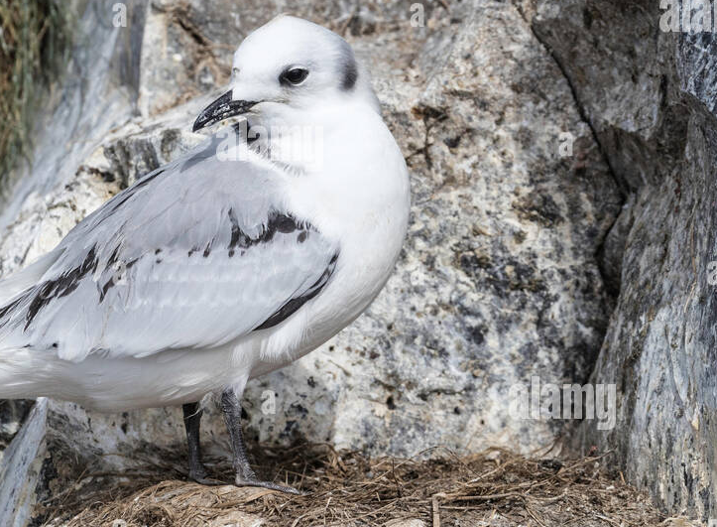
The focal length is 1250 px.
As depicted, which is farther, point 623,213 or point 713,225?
point 623,213

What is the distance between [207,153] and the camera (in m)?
3.48

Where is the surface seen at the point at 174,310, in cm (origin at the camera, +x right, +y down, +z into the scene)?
(-47, 12, 319)

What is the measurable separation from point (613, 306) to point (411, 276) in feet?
2.01

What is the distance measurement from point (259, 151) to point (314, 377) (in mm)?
832

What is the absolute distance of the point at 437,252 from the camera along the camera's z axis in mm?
3903

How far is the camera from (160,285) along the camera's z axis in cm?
321

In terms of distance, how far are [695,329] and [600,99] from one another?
917mm

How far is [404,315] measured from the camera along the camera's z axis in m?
3.89

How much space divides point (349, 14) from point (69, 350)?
5.86ft

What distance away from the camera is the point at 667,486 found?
3197 mm

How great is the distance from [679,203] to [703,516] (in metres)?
0.86

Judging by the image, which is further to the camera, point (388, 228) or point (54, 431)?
point (54, 431)

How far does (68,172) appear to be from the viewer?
425 centimetres

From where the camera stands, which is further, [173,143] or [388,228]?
[173,143]

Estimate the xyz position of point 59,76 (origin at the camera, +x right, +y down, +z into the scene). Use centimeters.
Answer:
(-121, -75, 497)

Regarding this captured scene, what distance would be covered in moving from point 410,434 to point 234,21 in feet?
5.13

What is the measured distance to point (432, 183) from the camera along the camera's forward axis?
394 cm

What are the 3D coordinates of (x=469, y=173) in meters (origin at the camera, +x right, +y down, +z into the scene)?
(0.35, -0.28, 3.93)

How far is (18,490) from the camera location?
152 inches

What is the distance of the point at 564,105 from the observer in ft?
12.8
